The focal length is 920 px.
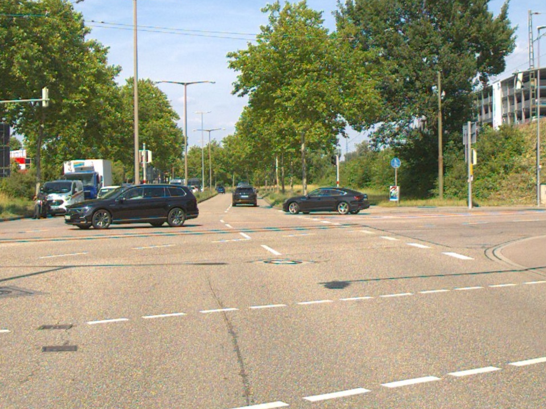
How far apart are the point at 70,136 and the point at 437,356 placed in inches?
2692

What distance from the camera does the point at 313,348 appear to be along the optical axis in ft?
27.3

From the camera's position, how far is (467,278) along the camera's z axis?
14.1 m

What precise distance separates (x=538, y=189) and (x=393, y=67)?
463 inches

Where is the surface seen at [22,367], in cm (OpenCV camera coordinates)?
(-203, 126, 748)

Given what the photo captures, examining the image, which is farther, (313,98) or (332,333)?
(313,98)

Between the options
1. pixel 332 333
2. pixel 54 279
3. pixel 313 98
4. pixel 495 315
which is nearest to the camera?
pixel 332 333

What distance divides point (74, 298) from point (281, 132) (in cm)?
6607

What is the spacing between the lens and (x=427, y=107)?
63283mm

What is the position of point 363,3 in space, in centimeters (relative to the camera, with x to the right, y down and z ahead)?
(666, -1412, 6724)

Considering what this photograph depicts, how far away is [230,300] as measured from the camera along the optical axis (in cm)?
1143

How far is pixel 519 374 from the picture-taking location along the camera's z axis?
736cm

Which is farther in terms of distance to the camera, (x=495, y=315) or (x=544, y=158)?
(x=544, y=158)

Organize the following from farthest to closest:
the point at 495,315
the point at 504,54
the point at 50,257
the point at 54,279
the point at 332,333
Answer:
1. the point at 504,54
2. the point at 50,257
3. the point at 54,279
4. the point at 495,315
5. the point at 332,333

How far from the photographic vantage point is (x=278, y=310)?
1060 centimetres

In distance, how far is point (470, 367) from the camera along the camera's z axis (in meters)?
7.56

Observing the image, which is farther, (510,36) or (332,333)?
(510,36)

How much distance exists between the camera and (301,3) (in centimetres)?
6088

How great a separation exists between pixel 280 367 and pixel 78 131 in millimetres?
69072

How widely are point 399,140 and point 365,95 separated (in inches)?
330

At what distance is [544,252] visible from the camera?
1834 centimetres

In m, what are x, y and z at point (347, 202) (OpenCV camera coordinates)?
(3.87, -0.11, 48.01)

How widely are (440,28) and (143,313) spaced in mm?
55835
